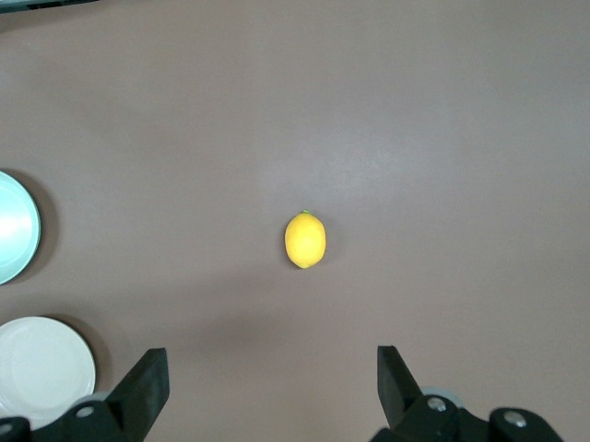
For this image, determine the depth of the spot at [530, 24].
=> 59.2 centimetres
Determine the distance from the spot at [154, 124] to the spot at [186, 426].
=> 52.4 centimetres
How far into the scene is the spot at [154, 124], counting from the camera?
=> 59.9 centimetres
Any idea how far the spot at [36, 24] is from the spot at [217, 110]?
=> 33.9 centimetres
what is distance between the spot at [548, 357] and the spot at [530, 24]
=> 57.0 centimetres
